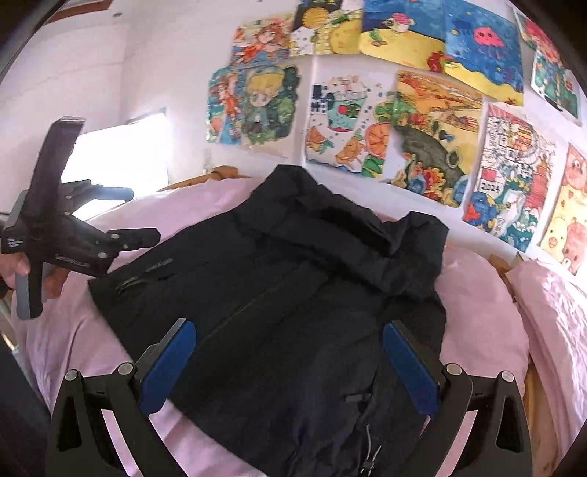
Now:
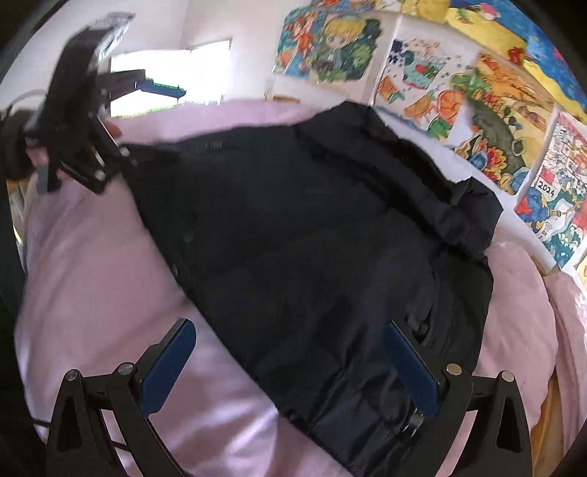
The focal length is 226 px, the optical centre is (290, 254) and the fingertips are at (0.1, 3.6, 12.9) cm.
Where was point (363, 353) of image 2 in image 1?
[309, 435]
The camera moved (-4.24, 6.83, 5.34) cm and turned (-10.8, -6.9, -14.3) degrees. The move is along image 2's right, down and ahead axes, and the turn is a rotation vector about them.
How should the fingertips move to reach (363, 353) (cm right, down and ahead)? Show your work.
Same point in image 1: (309, 435)
Lens distortion: too large to triangulate
Estimated depth ~ 12.3 cm
Right of the camera ~ 4.4 cm
Down from the camera ~ 6.0 cm
From the fingertips = (right, down, depth) - fingertips = (4.4, 6.0, 12.3) - (0.1, 3.6, 12.9) = (4.3, 2.4, -0.6) cm
If I closed now, would that point be between the fingertips? no
